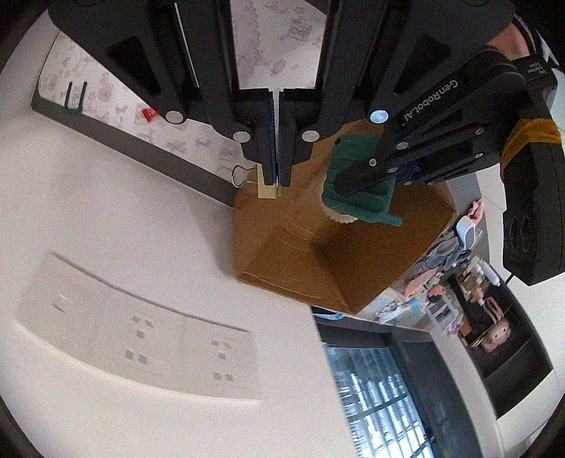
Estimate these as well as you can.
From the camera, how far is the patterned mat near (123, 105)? Looks like 26.4 cm.
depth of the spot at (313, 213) About 46.6 cm.
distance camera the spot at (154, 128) 30.9 cm.
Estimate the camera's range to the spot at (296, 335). Estimated at 28.2 cm.
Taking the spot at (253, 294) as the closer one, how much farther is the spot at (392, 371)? Around 44.5 cm deeper.
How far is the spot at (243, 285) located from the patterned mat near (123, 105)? The distance is about 38.5 cm.
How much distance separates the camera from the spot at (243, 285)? Its depth is about 29.6 cm.
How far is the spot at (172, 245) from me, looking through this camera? Depth: 26.6 cm.
